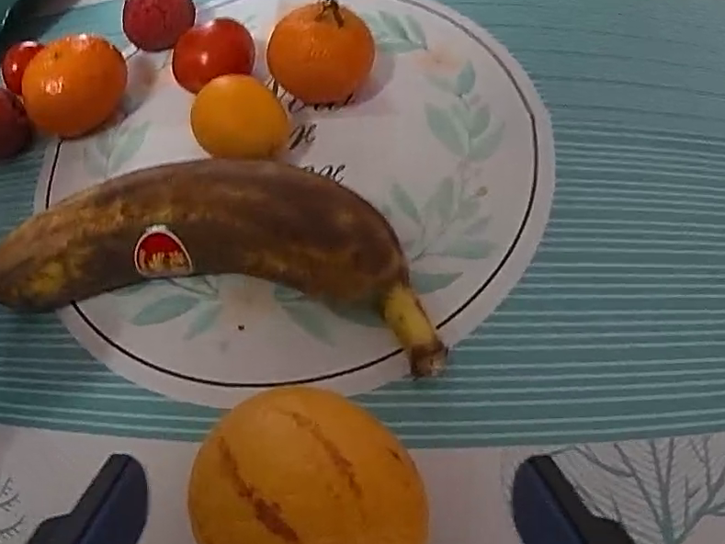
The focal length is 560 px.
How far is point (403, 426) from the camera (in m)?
0.156
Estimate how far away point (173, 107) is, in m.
0.216
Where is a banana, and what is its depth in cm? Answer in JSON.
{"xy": [279, 222], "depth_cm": 15.2}
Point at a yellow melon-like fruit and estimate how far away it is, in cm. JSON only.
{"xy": [310, 513], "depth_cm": 10.0}
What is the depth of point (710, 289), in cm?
15.9
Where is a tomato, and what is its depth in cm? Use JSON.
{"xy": [213, 48], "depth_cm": 19.3}
